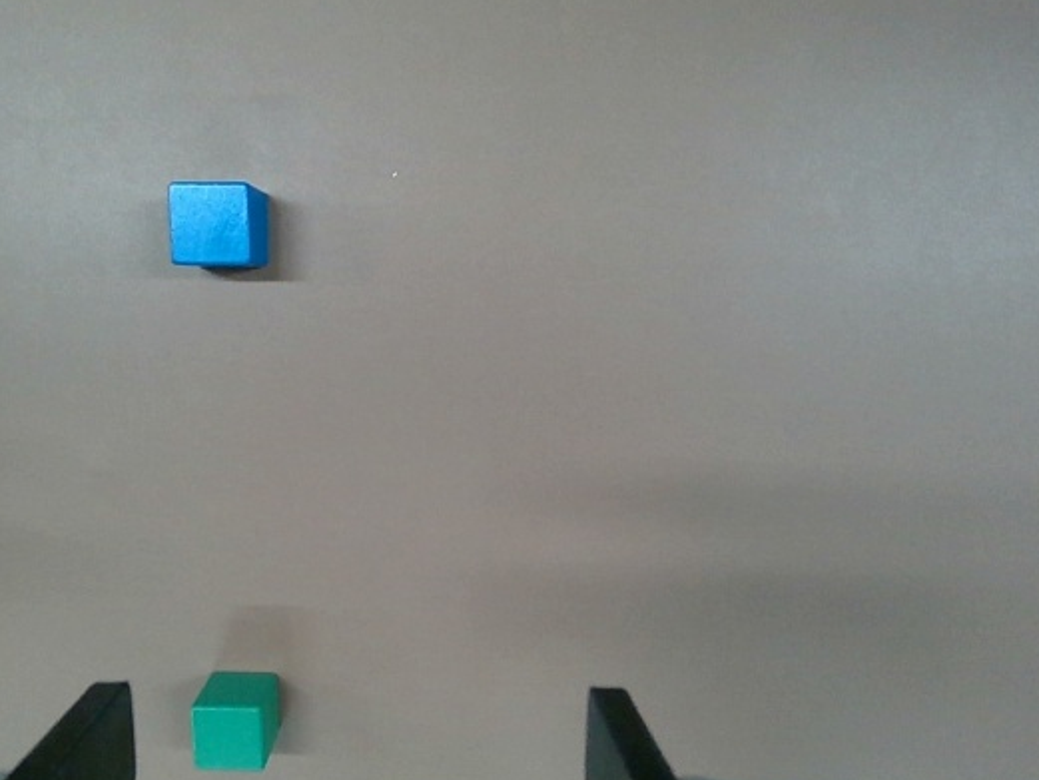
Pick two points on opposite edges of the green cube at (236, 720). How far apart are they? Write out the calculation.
Actual span: about 6.5 cm
Edges: (236, 673), (236, 769)
Span in the image = 769 - 673 = 96 px
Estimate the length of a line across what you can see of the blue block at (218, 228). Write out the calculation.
Actual span: about 4.9 cm
Edges: (218, 182), (218, 266)
Span in the image = 266 - 182 = 84 px
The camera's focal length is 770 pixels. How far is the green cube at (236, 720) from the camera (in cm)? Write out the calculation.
Depth = focal length * actual span / span in the image = 770 * 6.5 / 96 = 52.1 cm
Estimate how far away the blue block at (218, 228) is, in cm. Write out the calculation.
Depth = focal length * actual span / span in the image = 770 * 4.9 / 84 = 44.9 cm
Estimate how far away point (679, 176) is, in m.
0.502
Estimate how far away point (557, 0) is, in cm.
48.5
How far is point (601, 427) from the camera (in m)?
0.533
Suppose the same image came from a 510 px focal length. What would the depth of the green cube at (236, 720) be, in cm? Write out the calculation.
Depth = focal length * actual span / span in the image = 510 * 6.5 / 96 = 34.5 cm
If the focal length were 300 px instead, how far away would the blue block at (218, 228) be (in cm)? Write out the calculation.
Depth = focal length * actual span / span in the image = 300 * 4.9 / 84 = 17.5 cm
